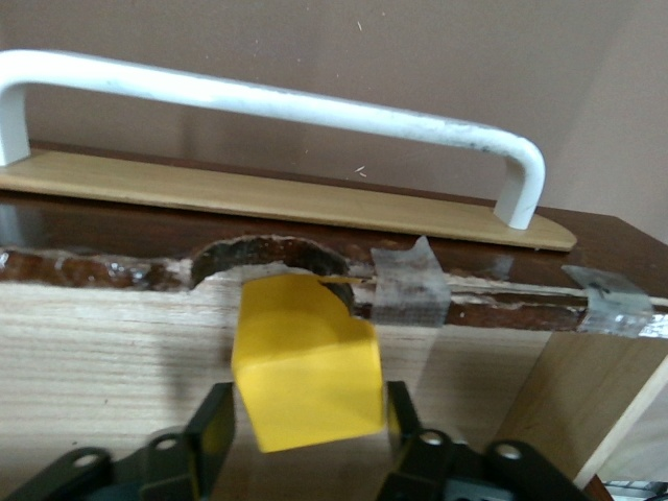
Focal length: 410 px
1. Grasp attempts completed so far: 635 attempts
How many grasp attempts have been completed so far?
So far, 635 grasp attempts have been completed.
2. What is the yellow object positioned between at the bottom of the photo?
The two black gripper fingers
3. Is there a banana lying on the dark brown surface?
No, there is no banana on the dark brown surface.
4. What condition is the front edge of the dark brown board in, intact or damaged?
Damaged and chipped
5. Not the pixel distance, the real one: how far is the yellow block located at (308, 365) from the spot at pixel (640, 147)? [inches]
12.3 inches.
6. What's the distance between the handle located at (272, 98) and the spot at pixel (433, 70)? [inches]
7.0 inches.
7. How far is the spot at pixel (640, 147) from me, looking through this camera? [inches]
11.7 inches.
